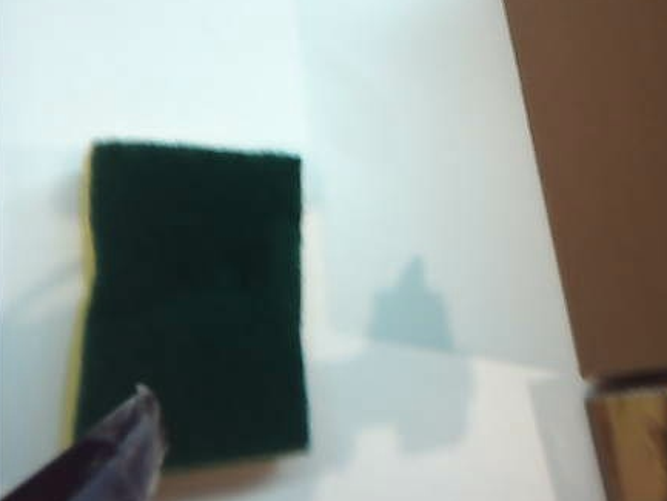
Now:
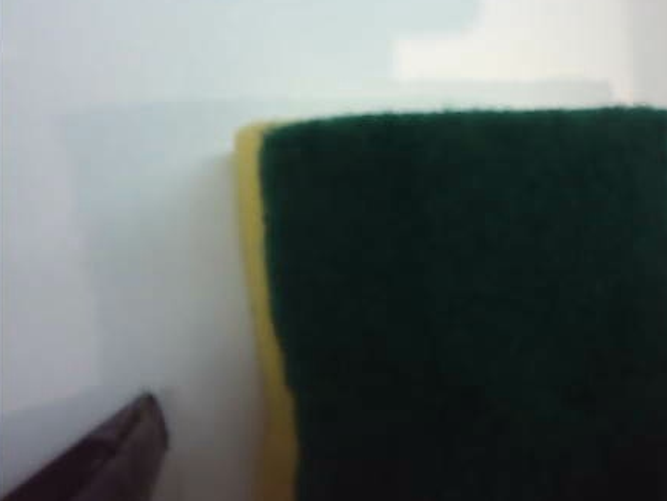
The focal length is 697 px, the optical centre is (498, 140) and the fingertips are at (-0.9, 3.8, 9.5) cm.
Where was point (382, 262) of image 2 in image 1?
[142, 202]
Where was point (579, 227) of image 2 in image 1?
[242, 199]
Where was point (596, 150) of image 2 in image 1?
[257, 170]
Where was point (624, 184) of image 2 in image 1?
[268, 183]
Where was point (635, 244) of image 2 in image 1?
[272, 211]
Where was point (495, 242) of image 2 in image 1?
[197, 200]
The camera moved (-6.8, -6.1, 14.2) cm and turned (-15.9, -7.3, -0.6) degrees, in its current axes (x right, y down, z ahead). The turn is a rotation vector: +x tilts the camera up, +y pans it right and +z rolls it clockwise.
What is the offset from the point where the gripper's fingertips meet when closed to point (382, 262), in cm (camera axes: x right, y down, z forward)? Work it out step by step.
Match in image 1: (142, 202)
Lens distortion: small
Corrected for the turn = (142, 202) rotated by (15.9, 7.3, 0.6) degrees = (244, 5)
Parallax in y = 5 - 262 = -257 px
Pixels from centre = 5 - 140 = -135 px
Depth = (focal length × move down - pixels from centre × move ahead) / parallax = (697 × (-6.1) - (-135) × 14.2) / (-257) = (-4251.7 - (-1917)) / (-257) = -2334.7 / (-257) = 9.1 cm
Right of the camera = (x - centre x) × depth / focal length = (382 - 498) × 9.1 / 697 = -1.5 cm
Down from the camera = (y - centre y) × depth / focal length = (262 - 140) × 9.1 / 697 = 1.6 cm
Offset = (right, down, depth) - fingertips = (-1.5, 1.6, 9.1) - (-0.9, 3.8, 9.5) = (-0.6, -2.2, -0.4) cm
Would closing now pinch that exact spot? no
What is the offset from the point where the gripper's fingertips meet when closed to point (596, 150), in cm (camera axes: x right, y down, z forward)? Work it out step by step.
Match in image 1: (257, 170)
Lens distortion: small
Corrected for the turn = (257, 170) rotated by (15.9, 7.3, 0.6) degrees = (349, -26)
Parallax in x = 349 - 596 = -247 px
Pixels from centre = 349 - 498 = -149 px
Depth = (focal length × move right - pixels from centre × move ahead) / parallax = (697 × (-6.8) - (-149) × 14.2) / (-247) = (-4739.6 - (-2115.8)) / (-247) = -2623.8 / (-247) = 10.6 cm
Right of the camera = (x - centre x) × depth / focal length = (596 - 498) × 10.6 / 697 = 1.5 cm
Down from the camera = (y - centre y) × depth / focal length = (150 - 140) × 10.6 / 697 = 0.2 cm
Offset = (right, down, depth) - fingertips = (1.5, 0.2, 10.6) - (-0.9, 3.8, 9.5) = (2.4, -3.6, 1.1) cm
Would closing now pinch that exact spot? no
